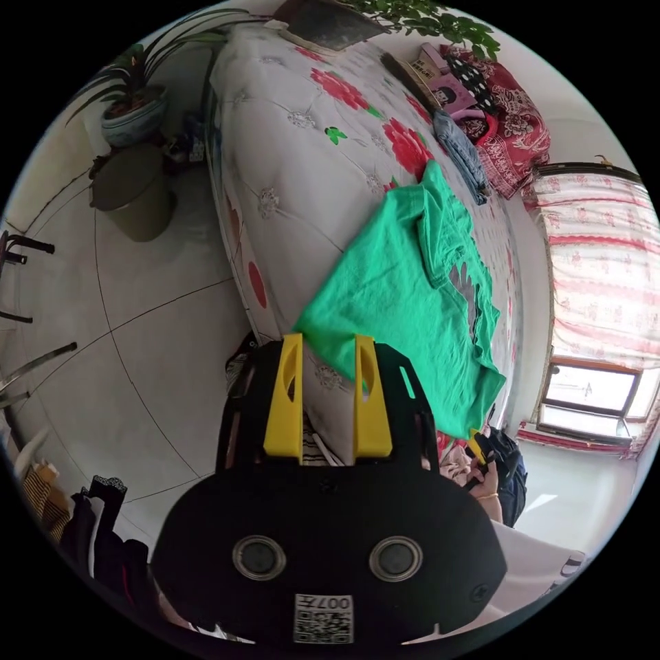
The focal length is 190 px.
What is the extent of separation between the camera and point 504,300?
892 mm

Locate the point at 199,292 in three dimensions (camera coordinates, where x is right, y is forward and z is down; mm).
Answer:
(-682, 837, -215)

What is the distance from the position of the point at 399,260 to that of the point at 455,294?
7.12 inches

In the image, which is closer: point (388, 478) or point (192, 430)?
point (388, 478)

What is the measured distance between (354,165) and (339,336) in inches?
8.92

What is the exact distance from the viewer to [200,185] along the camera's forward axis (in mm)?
745

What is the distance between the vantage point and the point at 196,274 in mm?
821

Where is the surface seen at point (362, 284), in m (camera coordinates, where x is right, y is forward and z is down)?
(0.032, 0.198, -0.053)

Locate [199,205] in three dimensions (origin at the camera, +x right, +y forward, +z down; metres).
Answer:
(-0.736, 0.771, -0.709)

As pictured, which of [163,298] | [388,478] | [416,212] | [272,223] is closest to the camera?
[388,478]

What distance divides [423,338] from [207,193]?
1.276 meters

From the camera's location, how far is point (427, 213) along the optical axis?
0.748 feet

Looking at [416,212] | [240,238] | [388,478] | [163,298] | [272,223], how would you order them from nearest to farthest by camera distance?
[388,478] < [272,223] < [416,212] < [240,238] < [163,298]

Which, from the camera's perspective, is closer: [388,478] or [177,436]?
[388,478]

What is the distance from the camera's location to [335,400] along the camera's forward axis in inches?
9.38

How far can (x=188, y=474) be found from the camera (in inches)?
31.58

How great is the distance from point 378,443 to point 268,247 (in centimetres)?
22.4

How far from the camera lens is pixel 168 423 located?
2.486ft

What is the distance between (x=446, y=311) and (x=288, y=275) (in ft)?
0.986

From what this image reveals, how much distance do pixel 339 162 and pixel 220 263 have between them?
94.3cm

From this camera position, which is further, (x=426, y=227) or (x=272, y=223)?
(x=426, y=227)

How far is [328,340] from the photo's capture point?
18.6cm

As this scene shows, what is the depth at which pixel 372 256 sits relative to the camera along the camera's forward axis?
0.198 metres
